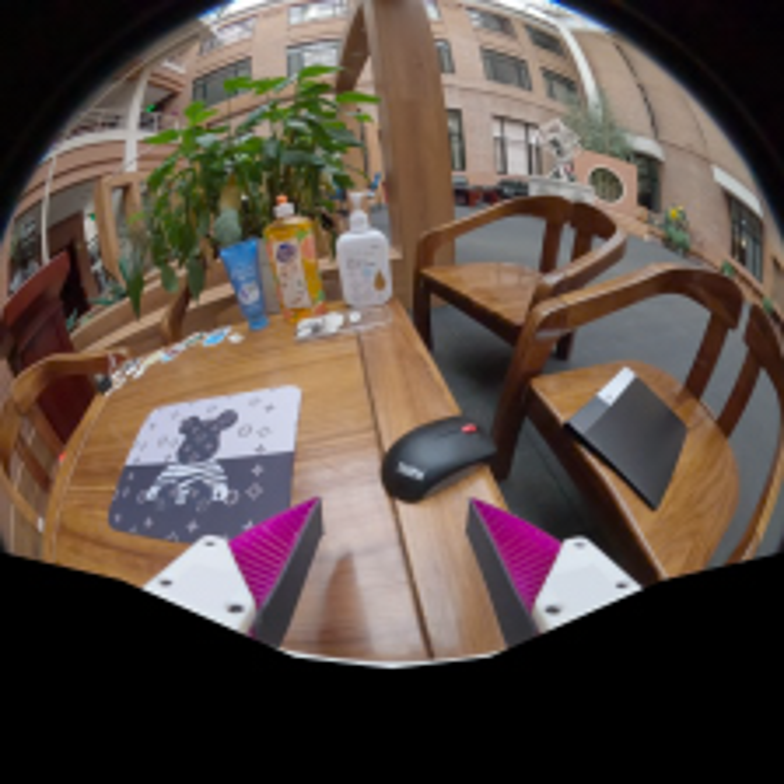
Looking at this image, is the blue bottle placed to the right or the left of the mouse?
left
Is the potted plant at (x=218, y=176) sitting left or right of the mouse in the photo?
left
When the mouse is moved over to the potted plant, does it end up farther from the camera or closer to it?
farther
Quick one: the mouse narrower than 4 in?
yes
